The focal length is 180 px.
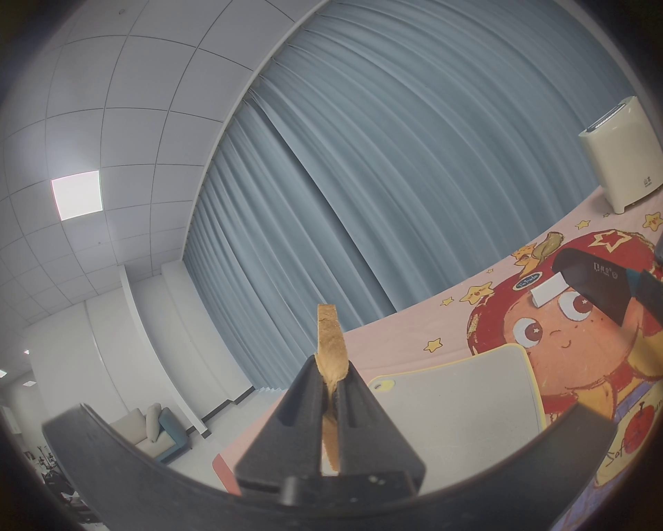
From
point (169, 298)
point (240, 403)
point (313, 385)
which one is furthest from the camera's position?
point (169, 298)

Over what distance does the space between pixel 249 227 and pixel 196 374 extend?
2.945 metres

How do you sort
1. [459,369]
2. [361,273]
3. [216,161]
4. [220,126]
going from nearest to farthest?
[459,369] < [361,273] < [220,126] < [216,161]

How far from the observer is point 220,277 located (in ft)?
7.154

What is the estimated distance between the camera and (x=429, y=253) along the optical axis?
0.923 metres

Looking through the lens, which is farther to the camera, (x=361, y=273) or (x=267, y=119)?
(x=267, y=119)

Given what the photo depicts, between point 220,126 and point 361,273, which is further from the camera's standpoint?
point 220,126

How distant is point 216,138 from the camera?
151.7 centimetres

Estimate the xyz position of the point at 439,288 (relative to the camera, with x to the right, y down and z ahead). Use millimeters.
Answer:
(610, 128, 910)

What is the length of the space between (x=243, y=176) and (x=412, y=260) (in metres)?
1.580

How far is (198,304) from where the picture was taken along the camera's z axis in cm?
285.6

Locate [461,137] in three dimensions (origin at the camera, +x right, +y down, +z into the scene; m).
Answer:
(0.645, -0.633, 0.648)

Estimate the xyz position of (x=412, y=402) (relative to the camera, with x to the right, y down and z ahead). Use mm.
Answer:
(112, 188, 196)

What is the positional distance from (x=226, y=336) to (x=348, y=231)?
284.9 cm

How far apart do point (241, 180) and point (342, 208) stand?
1113 millimetres

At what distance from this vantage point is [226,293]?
220.3 centimetres

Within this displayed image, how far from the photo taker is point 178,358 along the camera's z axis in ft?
7.710

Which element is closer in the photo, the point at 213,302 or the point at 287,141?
the point at 287,141

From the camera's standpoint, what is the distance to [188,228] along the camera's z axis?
2432 mm

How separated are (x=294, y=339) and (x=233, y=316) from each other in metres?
1.159

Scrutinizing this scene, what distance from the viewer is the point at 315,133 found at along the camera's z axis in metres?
0.997

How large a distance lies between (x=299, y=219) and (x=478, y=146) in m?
1.158

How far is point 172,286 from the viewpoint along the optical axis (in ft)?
8.755
